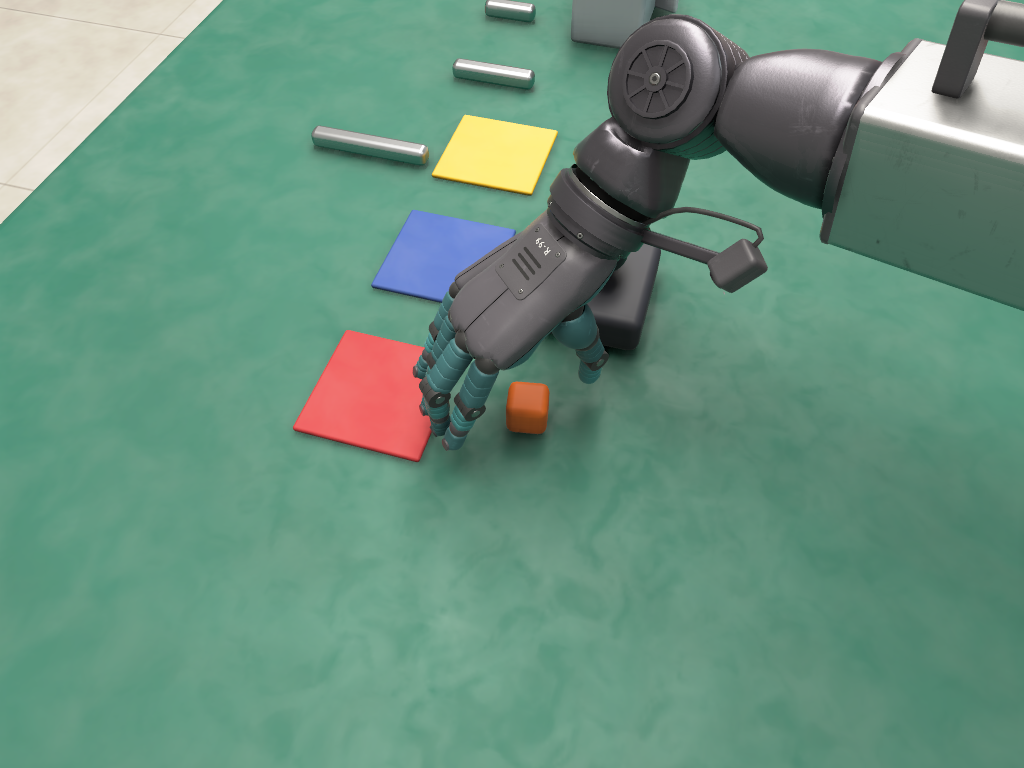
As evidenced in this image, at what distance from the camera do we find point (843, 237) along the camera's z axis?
385 mm

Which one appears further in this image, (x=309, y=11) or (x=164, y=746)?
(x=309, y=11)

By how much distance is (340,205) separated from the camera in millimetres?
727

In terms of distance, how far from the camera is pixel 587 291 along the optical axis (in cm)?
46.6

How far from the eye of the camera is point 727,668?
0.475 metres

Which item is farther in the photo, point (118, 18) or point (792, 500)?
point (118, 18)

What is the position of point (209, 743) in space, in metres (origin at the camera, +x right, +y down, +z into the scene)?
(-0.175, 0.208, 0.452)

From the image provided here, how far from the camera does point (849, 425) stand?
1.900 ft

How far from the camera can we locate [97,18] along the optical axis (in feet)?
7.725

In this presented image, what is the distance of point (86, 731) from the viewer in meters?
0.457

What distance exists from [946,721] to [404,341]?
1.463ft

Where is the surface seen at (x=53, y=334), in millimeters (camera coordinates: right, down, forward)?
(-373, -40, 636)

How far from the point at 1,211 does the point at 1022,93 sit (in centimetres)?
209.2

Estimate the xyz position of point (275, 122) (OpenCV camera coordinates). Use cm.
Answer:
(-24.3, -26.8, 80.3)

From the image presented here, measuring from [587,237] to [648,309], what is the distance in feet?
0.697

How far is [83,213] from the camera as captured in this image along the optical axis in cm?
72.3

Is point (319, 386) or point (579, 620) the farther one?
point (319, 386)

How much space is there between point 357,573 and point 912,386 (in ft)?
1.427

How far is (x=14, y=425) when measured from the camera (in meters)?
0.584

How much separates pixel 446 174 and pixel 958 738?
593mm

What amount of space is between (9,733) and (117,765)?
0.231 ft

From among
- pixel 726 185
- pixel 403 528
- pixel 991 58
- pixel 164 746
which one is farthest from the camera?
pixel 726 185

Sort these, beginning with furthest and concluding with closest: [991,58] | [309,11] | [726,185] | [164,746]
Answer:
[309,11]
[726,185]
[164,746]
[991,58]
